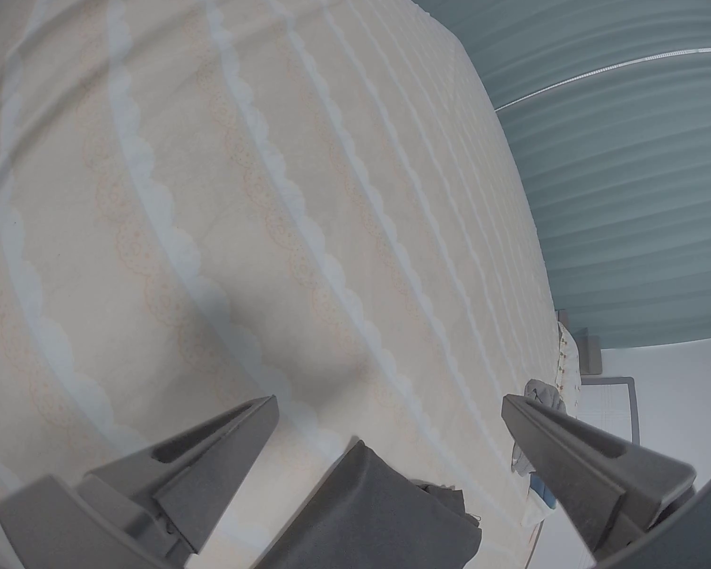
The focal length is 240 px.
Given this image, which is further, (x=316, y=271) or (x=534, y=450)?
(x=316, y=271)

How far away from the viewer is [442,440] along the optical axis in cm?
22.9

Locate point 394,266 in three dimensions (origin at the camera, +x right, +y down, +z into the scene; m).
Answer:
(0.034, -0.015, 0.214)

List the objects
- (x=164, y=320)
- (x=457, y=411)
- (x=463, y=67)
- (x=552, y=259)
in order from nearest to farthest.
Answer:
(x=164, y=320), (x=457, y=411), (x=463, y=67), (x=552, y=259)

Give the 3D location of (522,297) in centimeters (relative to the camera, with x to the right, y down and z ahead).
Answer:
(41.5, 3.4, 52.7)

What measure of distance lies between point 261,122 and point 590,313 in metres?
1.897

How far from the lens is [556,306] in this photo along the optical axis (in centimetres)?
130.2

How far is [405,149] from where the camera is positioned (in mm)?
252

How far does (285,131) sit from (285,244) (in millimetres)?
83

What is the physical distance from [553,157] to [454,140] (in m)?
1.091

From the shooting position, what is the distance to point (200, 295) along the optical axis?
116mm

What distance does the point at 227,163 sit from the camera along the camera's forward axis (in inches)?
5.11

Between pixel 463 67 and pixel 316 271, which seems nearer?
pixel 316 271

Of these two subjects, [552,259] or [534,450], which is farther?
[552,259]

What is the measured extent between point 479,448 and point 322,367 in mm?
298

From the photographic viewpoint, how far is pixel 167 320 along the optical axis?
104mm

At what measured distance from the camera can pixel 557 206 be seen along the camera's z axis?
1032mm

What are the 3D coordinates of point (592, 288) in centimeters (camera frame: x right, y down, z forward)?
(143.0, 2.4, 108.0)

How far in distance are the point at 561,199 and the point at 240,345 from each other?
152.9 centimetres

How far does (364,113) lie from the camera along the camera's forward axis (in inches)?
8.40

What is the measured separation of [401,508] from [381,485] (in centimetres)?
3.7

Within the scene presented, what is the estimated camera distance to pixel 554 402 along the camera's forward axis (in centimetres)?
45.9

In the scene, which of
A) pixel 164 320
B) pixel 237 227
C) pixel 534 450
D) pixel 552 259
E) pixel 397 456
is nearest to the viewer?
pixel 534 450
